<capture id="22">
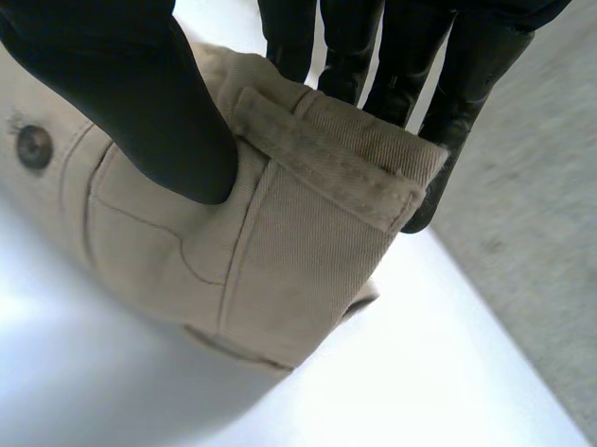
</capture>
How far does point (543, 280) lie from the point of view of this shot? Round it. About 60 cm from the camera.
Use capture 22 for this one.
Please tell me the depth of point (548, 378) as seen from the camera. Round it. Somewhere near 60 cm.
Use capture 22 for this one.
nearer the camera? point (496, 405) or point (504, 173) Point (496, 405), I think.
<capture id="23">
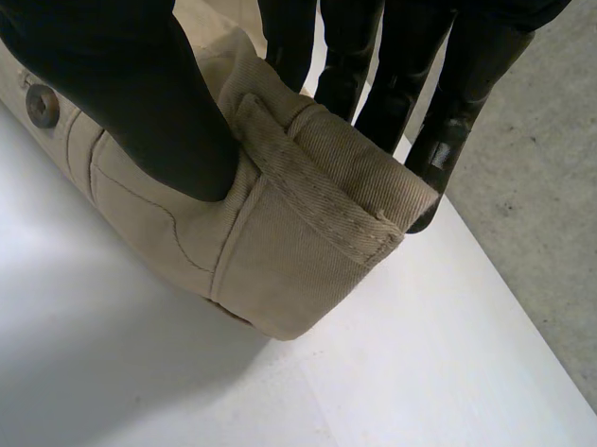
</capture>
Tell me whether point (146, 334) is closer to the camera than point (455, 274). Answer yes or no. Yes.
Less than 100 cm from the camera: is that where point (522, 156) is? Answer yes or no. Yes.
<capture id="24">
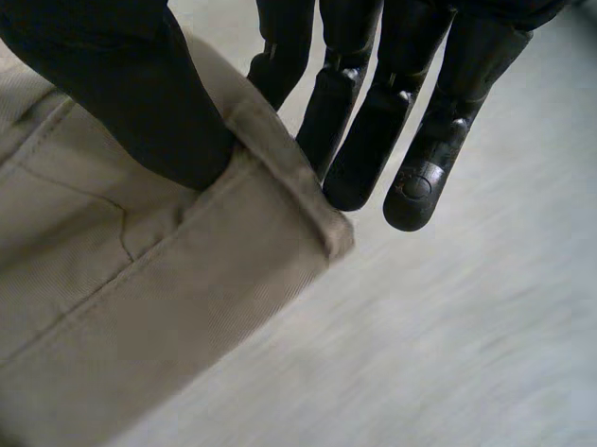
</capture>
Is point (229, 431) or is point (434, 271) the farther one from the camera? Point (434, 271).
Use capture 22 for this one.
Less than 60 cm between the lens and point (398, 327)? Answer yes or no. Yes.
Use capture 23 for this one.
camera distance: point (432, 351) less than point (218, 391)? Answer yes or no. No.
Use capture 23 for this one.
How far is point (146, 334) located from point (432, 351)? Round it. Just about 27 cm.
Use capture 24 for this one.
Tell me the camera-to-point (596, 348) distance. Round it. Point (596, 348) sits about 51 cm away.
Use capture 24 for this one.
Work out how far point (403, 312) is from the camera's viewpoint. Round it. 52 cm from the camera.
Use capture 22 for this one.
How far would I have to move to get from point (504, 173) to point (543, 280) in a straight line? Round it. Just about 19 cm.
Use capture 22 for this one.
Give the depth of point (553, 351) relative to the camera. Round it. Approximately 60 cm.
